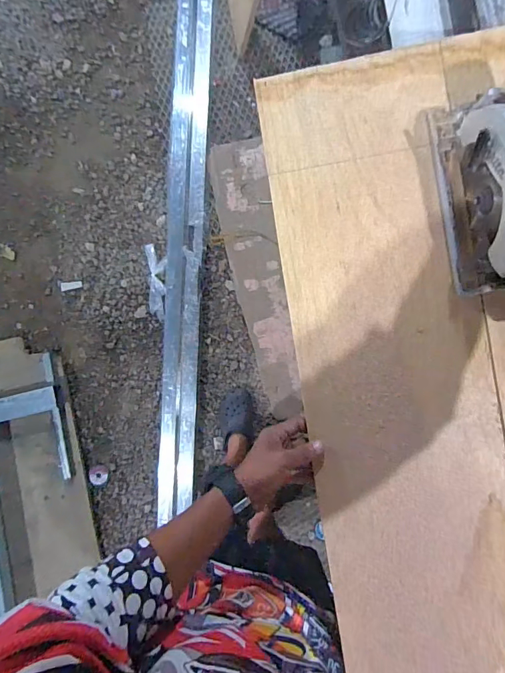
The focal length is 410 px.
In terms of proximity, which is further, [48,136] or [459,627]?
[48,136]

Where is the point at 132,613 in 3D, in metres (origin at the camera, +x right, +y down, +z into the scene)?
(-0.112, 0.259, 0.380)

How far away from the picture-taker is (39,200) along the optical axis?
131.6cm

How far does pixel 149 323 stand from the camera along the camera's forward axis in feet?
4.656

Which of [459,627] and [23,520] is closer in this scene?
[459,627]

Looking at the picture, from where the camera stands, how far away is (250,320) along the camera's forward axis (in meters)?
1.363

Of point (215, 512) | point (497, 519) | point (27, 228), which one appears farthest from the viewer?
point (27, 228)

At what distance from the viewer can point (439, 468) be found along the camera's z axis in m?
0.534

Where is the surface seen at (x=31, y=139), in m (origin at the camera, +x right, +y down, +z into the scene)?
(-0.750, -0.667, 1.373)

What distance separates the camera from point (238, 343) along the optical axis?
4.485 ft

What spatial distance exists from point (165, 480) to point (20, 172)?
1.113 metres

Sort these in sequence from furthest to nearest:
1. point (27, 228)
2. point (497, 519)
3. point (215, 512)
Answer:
point (27, 228), point (497, 519), point (215, 512)

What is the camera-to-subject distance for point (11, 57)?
4.590ft

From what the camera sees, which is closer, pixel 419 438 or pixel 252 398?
pixel 419 438

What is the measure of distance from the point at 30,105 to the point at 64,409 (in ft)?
3.379

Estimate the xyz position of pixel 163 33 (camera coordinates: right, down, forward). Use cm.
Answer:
(-29.9, -101.9, 135.9)

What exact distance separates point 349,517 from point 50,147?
147.7 centimetres

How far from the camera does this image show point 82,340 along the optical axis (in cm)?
134.1

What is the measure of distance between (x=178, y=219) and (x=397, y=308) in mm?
959

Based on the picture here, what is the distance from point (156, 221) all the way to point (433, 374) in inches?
43.25

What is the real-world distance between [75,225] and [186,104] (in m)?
0.546

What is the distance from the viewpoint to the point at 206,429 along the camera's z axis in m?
1.355

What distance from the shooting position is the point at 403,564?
0.540m
